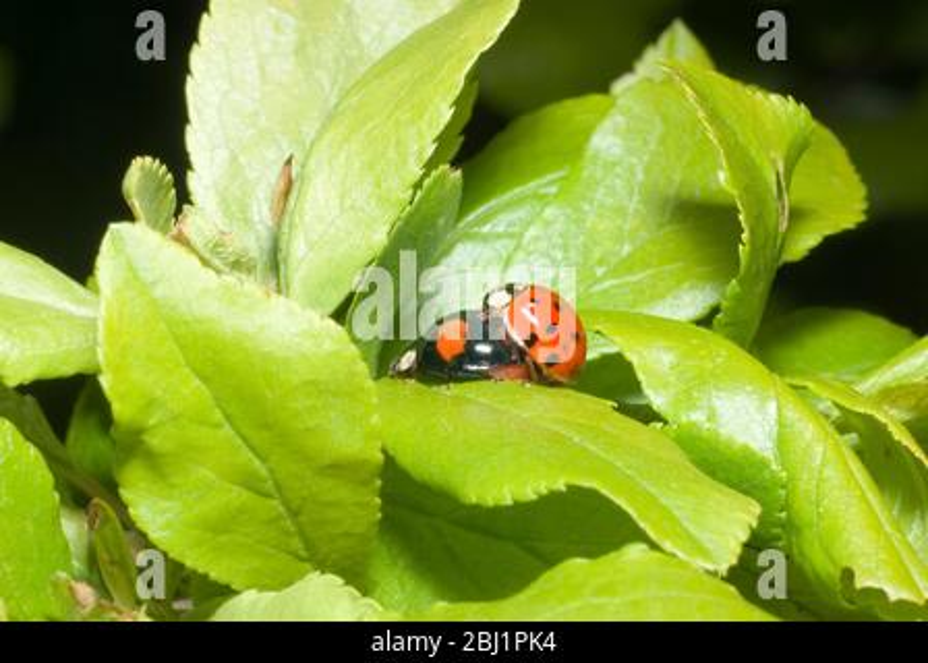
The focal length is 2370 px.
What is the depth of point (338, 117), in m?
0.118
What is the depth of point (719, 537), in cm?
10.1
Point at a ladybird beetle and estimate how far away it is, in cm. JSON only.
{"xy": [465, 351], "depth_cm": 12.2}
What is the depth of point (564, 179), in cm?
12.9
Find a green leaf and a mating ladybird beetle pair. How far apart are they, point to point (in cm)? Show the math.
Green leaf: pixel (560, 458), depth ≈ 10.3 cm
Mating ladybird beetle pair: pixel (502, 340), depth ≈ 12.3 cm
Offset in the image plane ≈ 0.6 cm
Depth offset = 12.3 - 10.3 = 2.0 cm
Straight-line distance = √(offset in the image plane² + depth offset²) = √(0.6² + 2.0²) = 2.1 cm
